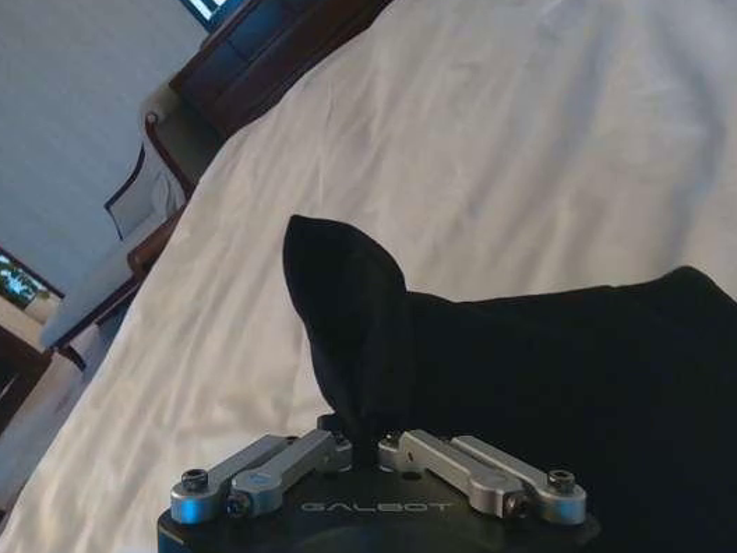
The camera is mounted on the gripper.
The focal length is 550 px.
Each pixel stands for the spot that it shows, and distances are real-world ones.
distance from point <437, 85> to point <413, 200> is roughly 9.7 inches
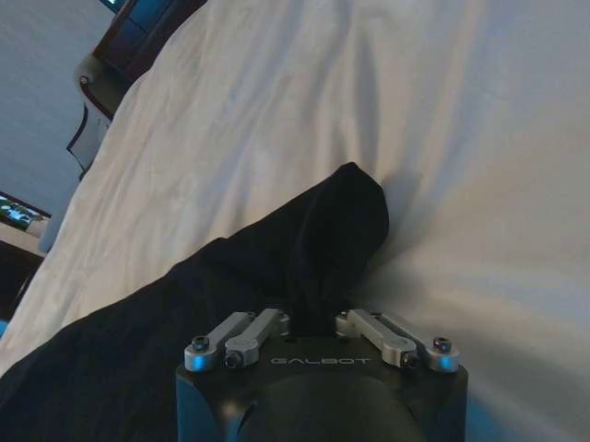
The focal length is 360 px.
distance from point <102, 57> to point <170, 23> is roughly 23.2 inches
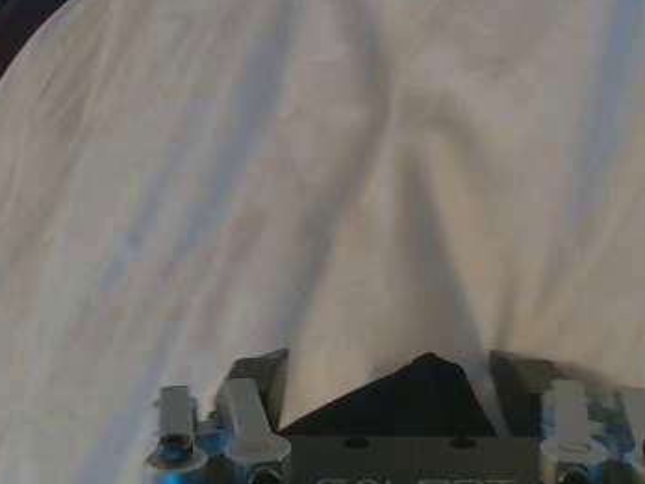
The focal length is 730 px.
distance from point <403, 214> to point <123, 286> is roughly 7.4 inches
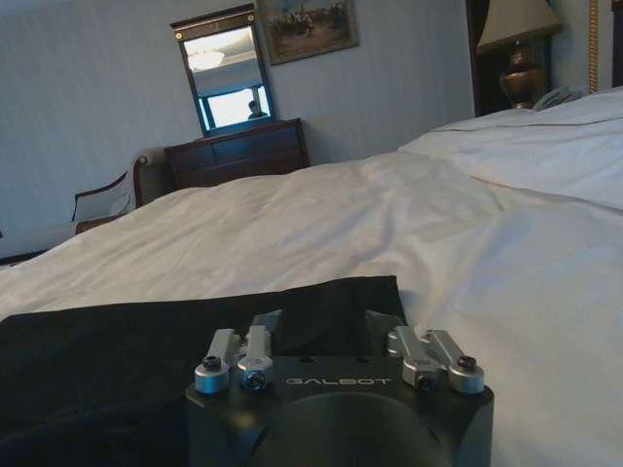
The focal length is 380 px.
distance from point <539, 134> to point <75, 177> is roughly 160.6 inches
